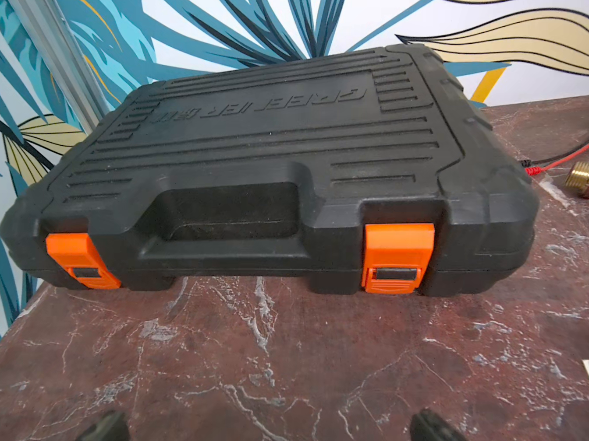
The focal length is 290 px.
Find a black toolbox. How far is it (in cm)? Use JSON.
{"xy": [257, 166], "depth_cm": 20.8}
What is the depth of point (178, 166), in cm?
22.9
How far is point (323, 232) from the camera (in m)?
0.17
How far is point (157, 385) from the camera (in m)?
0.20
